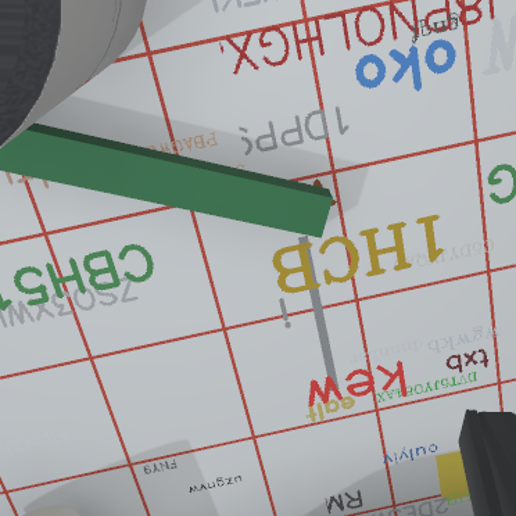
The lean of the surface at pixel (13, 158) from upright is 90 deg.
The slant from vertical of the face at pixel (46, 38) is 45 deg.
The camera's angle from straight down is 23 deg.
